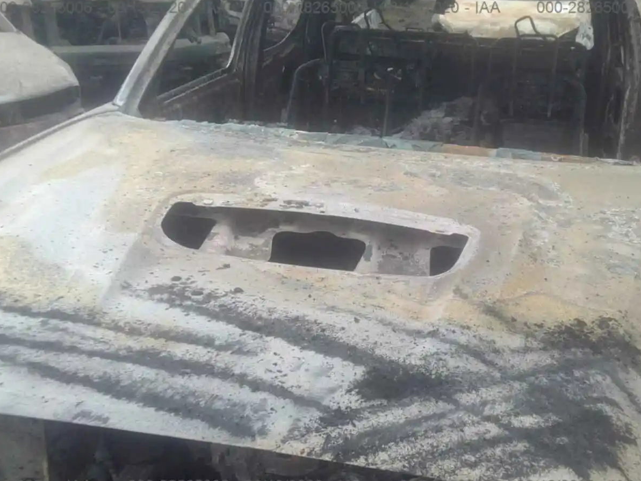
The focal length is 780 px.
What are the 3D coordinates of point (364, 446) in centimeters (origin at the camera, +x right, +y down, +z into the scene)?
(7, 34, 125)

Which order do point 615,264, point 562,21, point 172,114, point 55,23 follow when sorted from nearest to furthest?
1. point 615,264
2. point 172,114
3. point 562,21
4. point 55,23

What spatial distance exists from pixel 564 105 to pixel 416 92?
25.8 inches

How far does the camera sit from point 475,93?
3483 millimetres

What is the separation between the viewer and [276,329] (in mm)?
1452

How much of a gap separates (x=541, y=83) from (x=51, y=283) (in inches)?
96.8

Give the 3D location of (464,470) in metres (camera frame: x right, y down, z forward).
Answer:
(0.23, 0.37, 1.21)

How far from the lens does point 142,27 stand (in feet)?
23.0

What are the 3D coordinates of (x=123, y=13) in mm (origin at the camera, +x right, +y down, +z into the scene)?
(-1657, -1918, 6916)

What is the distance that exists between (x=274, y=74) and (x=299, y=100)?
0.18 meters

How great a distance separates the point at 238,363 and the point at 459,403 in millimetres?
396

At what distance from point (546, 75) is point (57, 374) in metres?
2.66

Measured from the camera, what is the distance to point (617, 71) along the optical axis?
3.14 m

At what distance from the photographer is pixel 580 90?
3.34 m

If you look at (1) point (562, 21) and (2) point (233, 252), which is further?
(1) point (562, 21)

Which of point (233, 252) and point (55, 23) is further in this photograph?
point (55, 23)

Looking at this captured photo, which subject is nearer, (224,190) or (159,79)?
(224,190)

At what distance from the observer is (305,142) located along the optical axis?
2377mm

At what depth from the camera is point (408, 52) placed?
344 centimetres

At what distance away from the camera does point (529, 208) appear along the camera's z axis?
191 cm

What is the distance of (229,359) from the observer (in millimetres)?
1392

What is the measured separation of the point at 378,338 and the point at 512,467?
351 millimetres

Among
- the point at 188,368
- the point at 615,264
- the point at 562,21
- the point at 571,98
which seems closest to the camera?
the point at 188,368
